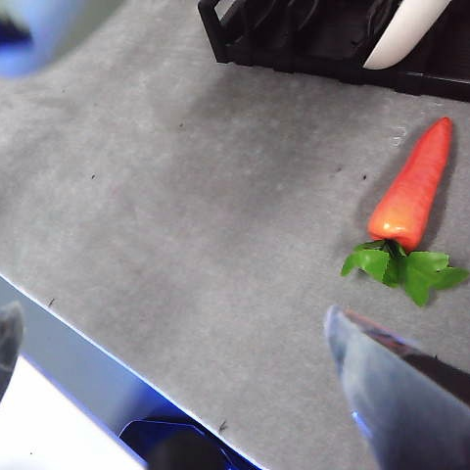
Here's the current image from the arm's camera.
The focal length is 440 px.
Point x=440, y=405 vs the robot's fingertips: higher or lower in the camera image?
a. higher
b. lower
b. lower
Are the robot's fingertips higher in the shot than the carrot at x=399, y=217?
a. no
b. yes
a. no
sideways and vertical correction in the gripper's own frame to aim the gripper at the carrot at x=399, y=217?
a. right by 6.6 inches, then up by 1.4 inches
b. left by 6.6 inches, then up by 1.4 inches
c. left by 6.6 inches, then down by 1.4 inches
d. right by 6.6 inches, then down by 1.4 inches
d. right by 6.6 inches, then down by 1.4 inches
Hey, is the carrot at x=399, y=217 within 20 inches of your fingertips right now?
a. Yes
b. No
a. Yes
